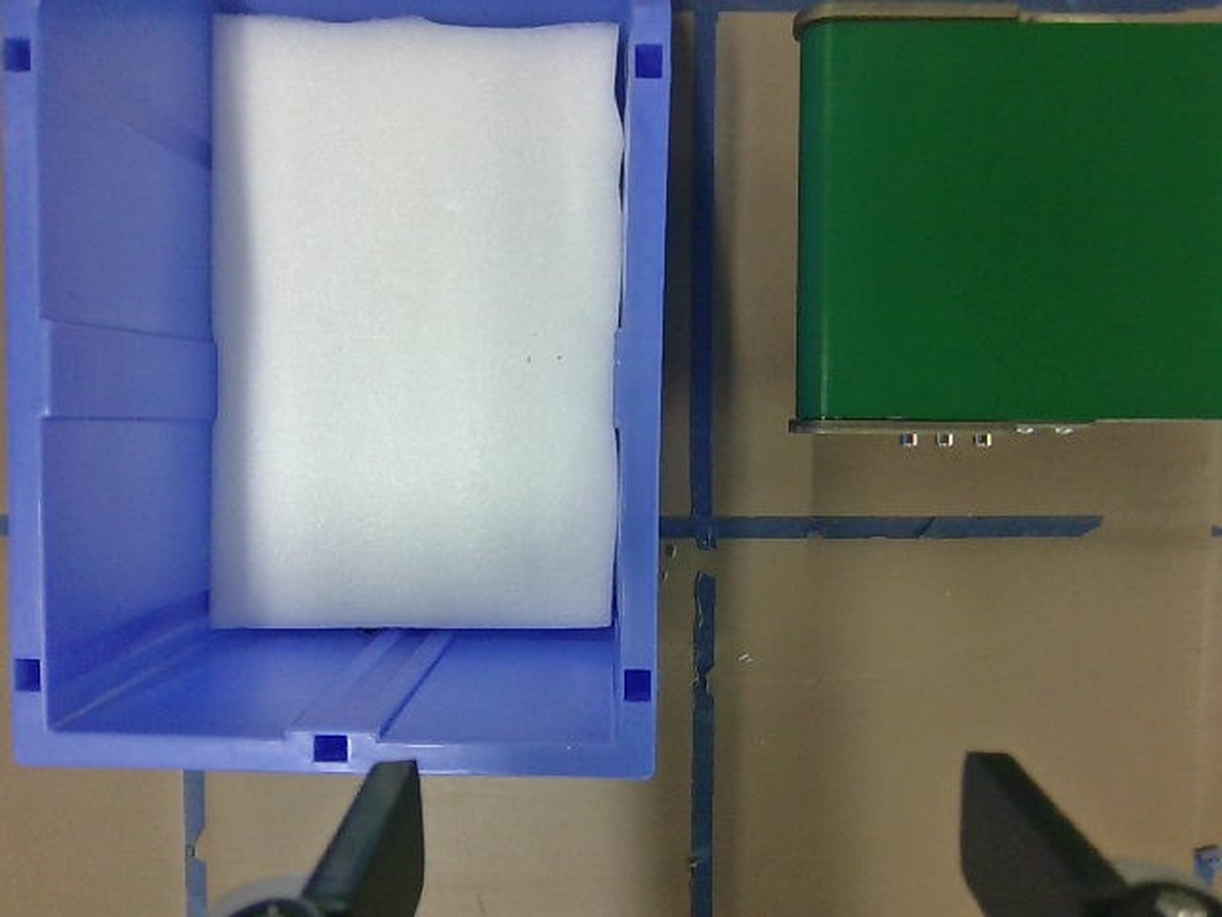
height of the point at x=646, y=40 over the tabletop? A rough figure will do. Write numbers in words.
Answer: Fourteen centimetres.
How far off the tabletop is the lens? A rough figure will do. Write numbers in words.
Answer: Forty centimetres.
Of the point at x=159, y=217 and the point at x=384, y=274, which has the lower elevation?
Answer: The point at x=384, y=274.
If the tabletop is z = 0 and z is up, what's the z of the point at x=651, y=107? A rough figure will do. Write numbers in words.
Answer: Fourteen centimetres.
